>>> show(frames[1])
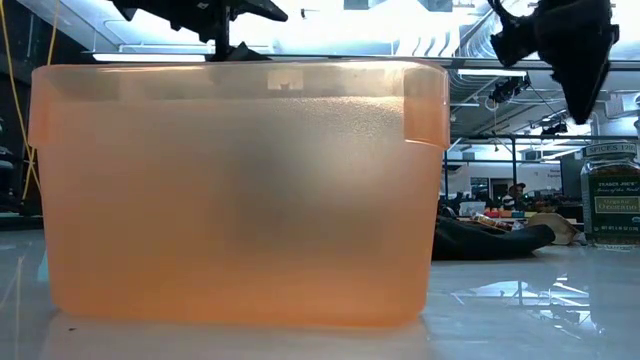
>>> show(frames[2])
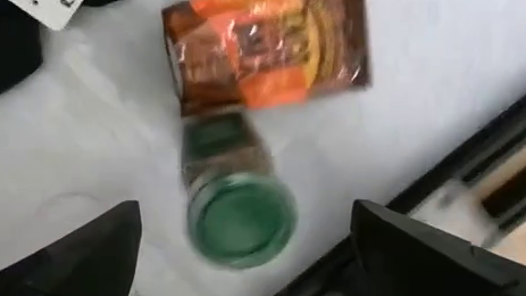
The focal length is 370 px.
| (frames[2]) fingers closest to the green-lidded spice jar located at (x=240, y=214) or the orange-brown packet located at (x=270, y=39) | green-lidded spice jar |
